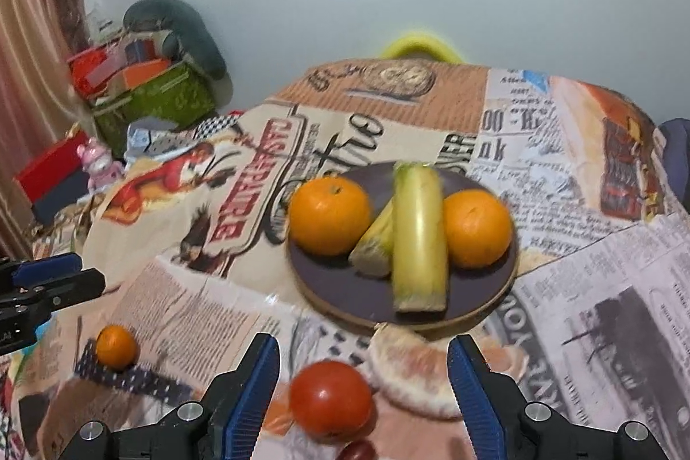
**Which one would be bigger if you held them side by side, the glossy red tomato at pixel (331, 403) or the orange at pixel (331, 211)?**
The orange

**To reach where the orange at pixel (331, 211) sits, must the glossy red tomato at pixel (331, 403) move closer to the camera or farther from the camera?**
Farther

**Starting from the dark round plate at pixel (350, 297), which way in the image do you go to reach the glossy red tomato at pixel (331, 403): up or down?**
Down

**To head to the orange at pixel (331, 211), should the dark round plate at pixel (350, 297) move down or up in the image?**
Up

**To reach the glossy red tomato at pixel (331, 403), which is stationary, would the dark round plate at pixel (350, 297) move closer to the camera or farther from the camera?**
Closer

